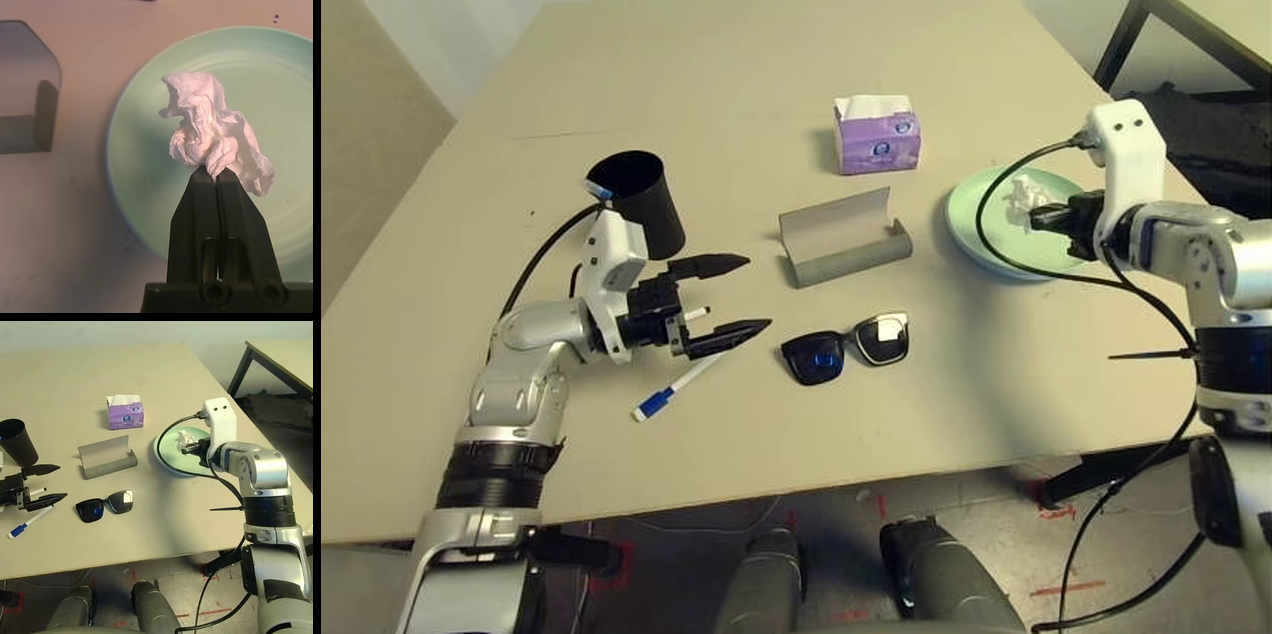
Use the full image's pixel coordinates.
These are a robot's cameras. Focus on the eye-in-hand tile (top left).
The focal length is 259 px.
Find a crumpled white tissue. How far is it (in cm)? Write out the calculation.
Position in the image: (210, 134)
Endpoints: (179, 160), (242, 116)
Apparent span = sqrt((242 - 179)**2 + (160 - 116)**2) = 77 px
Actual span ~ 3.7 cm
Distance = focal length * actual span / apparent span = 259 * 3.7 / 77 = 12.4 cm
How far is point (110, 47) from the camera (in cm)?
24.4
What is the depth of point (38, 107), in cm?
19.5
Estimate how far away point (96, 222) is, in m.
0.191
